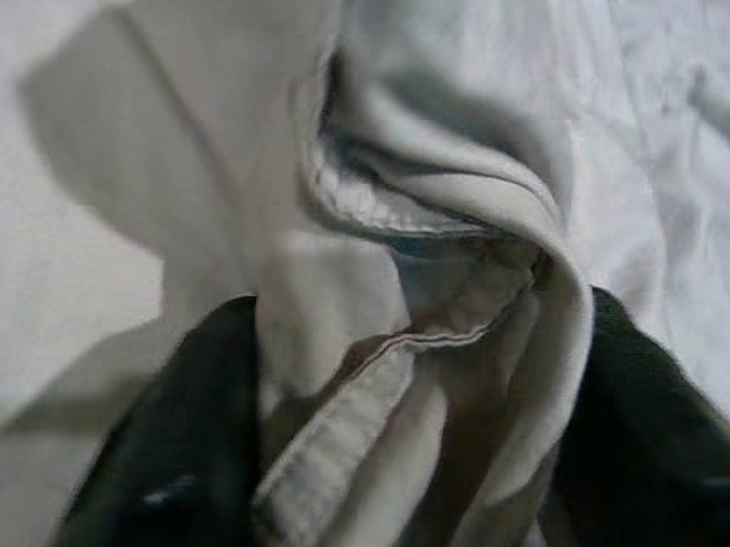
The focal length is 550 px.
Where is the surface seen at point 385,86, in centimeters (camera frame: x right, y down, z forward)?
(0.2, -2.3, 6.7)

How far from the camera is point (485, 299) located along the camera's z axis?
0.076 metres

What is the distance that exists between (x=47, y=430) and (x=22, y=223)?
0.109 feet

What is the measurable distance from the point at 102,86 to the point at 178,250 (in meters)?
0.033

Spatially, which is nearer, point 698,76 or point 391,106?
point 391,106

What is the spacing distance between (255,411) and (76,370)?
0.116 feet

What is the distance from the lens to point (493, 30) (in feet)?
0.226

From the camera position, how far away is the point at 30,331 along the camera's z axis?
84 millimetres

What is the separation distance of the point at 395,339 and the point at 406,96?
0.032 m

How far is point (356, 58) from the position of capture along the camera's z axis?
0.065 meters

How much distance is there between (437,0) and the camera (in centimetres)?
6.4

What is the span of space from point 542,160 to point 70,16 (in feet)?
0.288

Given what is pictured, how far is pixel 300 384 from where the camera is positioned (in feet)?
0.242

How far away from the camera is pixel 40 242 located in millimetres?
88

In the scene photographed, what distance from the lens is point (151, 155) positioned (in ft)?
0.329

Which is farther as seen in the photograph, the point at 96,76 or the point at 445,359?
the point at 96,76

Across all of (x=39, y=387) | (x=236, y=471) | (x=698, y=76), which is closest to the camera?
(x=236, y=471)

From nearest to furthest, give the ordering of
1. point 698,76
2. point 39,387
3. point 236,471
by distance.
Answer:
point 236,471 < point 39,387 < point 698,76

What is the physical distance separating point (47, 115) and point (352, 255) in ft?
0.201

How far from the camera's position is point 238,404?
67mm

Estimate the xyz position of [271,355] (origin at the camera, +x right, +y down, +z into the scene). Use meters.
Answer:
(-0.013, 0.012, 0.076)

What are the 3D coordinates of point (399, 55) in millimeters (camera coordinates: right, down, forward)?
(4, -26, 65)
